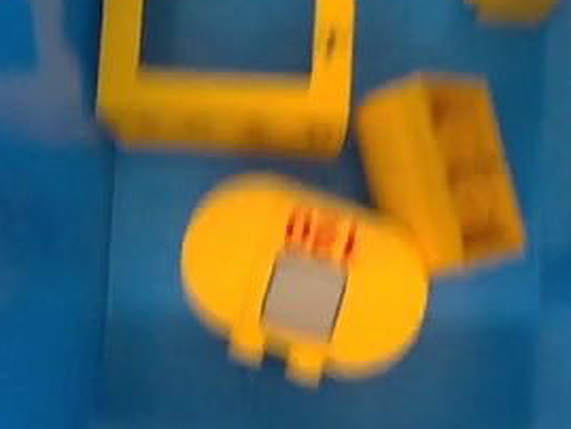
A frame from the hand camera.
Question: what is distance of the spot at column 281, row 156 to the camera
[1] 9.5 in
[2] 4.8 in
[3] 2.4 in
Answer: 1

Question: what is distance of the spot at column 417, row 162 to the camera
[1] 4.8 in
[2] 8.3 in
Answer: 2

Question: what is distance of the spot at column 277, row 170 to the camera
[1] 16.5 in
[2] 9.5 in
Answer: 2

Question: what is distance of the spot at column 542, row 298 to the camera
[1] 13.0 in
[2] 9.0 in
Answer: 2

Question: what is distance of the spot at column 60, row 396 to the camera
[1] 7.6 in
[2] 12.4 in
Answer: 1

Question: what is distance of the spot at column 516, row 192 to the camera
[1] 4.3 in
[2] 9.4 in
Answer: 2

